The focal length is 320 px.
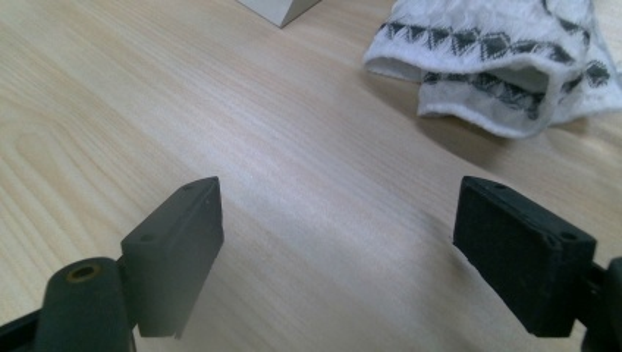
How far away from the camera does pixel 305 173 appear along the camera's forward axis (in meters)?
0.126

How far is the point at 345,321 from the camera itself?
4.00 inches

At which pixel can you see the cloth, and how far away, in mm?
(505, 60), 105 mm

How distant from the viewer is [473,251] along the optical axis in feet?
0.280

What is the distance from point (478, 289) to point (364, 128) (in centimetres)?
7.2

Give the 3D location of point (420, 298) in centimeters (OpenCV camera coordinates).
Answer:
(3.6, 4.0, 10.3)

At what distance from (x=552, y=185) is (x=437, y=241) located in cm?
5.0

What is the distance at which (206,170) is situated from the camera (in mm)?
129

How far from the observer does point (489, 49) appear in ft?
0.370

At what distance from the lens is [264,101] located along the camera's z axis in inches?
5.62

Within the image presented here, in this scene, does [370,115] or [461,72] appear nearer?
[461,72]

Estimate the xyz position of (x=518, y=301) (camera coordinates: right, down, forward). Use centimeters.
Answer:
(4.6, 2.8, 7.0)

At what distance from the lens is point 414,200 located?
0.389 feet

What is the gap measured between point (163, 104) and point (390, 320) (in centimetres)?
12.9

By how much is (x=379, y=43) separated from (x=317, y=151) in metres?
0.055

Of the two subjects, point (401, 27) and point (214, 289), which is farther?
point (401, 27)

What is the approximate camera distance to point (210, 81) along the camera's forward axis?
0.493 feet
